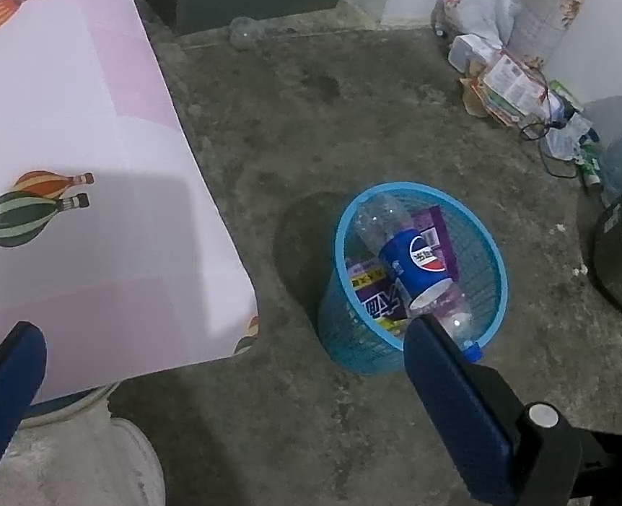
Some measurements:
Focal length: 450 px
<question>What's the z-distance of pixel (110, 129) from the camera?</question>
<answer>Roughly 8.4 in.</answer>
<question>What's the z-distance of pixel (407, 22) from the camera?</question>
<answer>Roughly 51.7 in.</answer>
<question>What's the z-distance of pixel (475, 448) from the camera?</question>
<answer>Roughly 3.1 in.</answer>
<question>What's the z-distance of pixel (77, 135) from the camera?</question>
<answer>Roughly 8.0 in.</answer>
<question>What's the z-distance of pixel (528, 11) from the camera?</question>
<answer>Roughly 46.5 in.</answer>
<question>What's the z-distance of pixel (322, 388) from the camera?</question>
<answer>Roughly 26.5 in.</answer>
